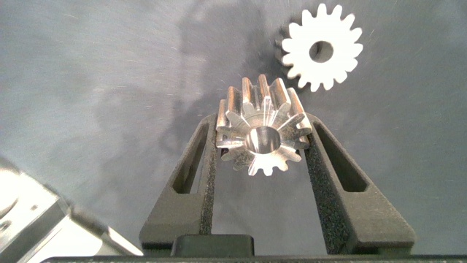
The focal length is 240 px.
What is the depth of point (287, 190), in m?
0.224
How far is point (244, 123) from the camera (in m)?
0.099
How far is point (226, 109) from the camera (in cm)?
10.0
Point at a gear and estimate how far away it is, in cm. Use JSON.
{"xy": [263, 128], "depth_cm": 10.1}
